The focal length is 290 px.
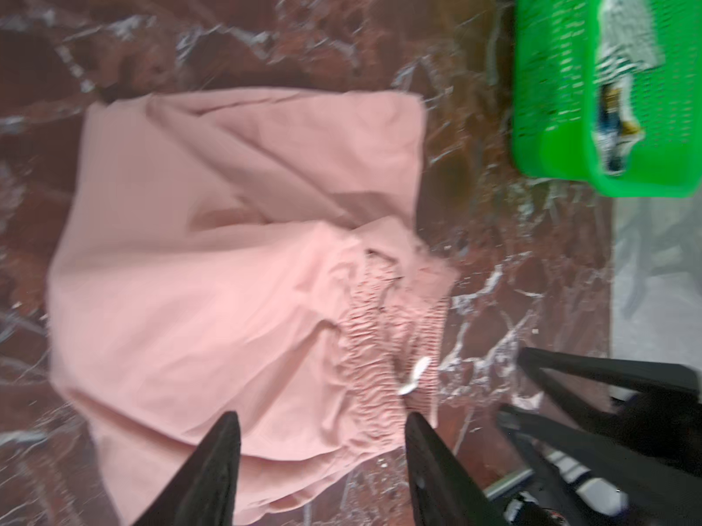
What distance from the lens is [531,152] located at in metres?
0.35

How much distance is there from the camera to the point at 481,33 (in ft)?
1.12

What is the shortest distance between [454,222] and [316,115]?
195 mm

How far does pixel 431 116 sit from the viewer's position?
318 millimetres

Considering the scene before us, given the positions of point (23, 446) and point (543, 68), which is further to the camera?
point (543, 68)

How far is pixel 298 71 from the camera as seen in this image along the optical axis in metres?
0.25

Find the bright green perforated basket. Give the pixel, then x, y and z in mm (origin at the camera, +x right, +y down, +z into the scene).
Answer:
(564,150), at (211, -106, 314)

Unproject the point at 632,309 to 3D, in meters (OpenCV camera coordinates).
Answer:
(0.476, 0.073, 0.547)

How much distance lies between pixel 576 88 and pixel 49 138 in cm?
42.6

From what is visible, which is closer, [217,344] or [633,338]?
[217,344]

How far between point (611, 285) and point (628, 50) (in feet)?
1.04

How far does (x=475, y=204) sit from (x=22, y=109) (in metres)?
0.40

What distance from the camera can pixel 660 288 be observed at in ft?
1.68

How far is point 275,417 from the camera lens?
0.20 metres

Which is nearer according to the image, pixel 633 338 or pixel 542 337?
pixel 542 337

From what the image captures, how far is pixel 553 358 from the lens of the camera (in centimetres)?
19.5

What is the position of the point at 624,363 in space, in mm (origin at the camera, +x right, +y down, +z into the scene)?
(153, 53, 181)

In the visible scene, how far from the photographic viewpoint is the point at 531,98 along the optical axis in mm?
340
